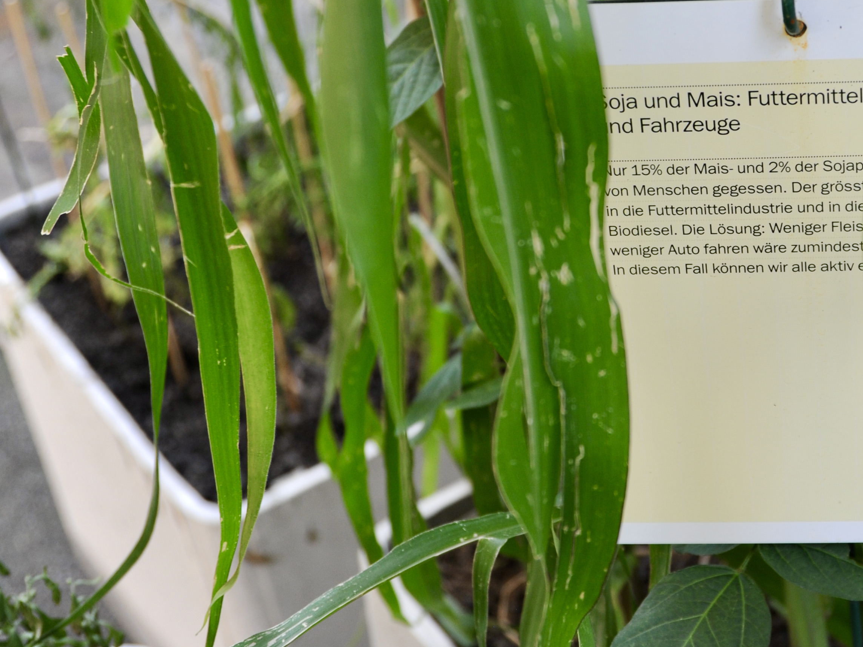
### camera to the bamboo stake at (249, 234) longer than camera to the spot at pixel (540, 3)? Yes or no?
yes

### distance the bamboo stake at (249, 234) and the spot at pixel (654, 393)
75.6 centimetres

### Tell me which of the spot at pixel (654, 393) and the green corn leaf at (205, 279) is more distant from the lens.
the spot at pixel (654, 393)

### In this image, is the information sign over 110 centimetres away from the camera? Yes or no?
no

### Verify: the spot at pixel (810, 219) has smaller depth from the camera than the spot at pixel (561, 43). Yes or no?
no

